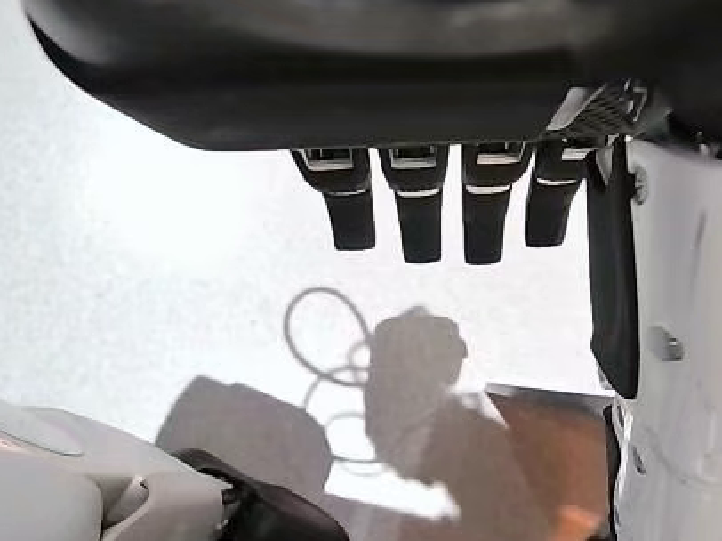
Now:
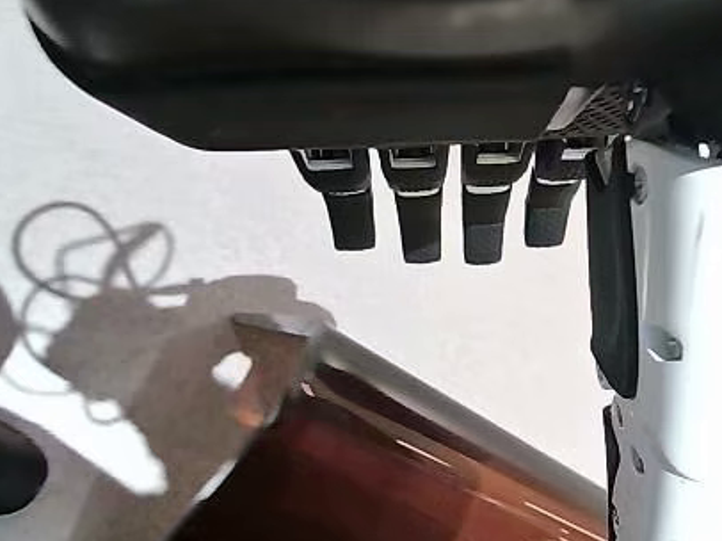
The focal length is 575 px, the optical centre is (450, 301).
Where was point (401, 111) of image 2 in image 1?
on the gripper
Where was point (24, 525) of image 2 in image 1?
out of view
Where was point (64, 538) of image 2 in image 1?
out of view
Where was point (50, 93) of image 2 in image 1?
[313, 213]
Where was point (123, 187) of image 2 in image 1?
[378, 281]
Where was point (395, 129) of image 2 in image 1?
on the gripper
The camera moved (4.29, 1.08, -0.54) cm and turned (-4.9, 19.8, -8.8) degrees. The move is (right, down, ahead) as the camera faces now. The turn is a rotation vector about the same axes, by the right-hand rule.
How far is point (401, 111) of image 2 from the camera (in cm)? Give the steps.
Match in image 1: it moves with the camera, so can't triangulate
Depth by eye ≈ 6.5 cm
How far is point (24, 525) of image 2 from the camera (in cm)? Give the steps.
Match in image 1: out of view, so can't triangulate
Depth by eye ≈ 48.6 cm
